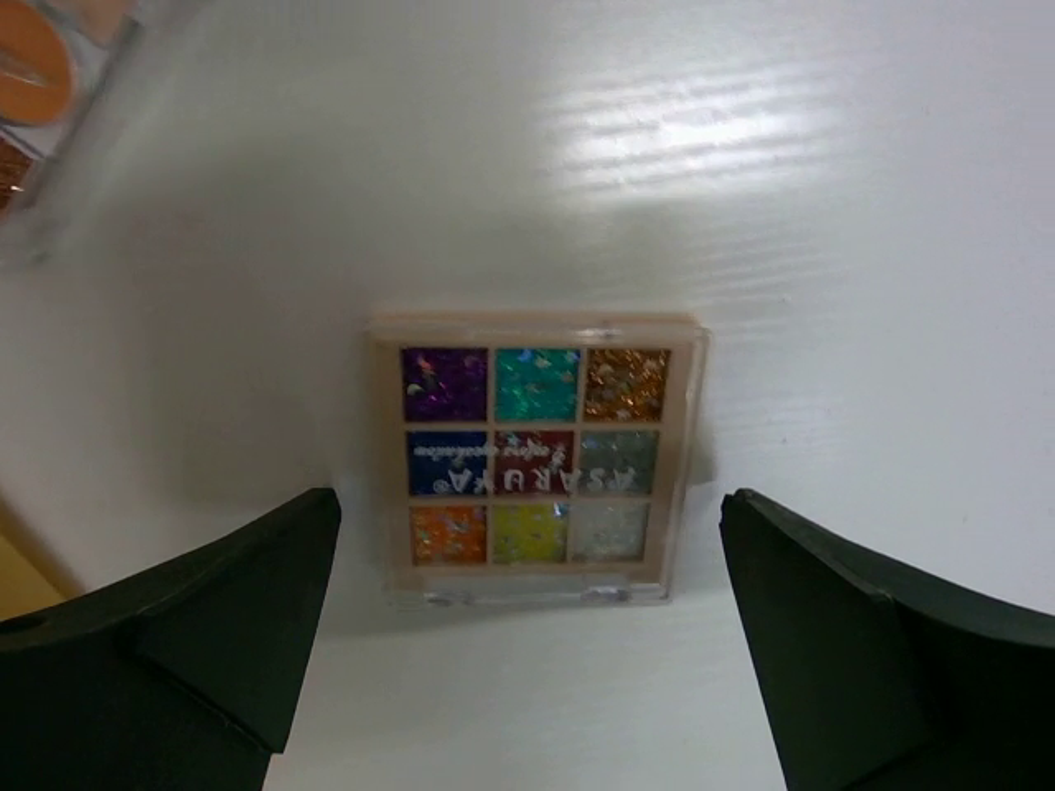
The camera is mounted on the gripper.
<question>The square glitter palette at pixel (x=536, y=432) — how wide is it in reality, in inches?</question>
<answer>3 inches</answer>
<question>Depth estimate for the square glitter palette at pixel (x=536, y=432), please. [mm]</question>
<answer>145 millimetres</answer>
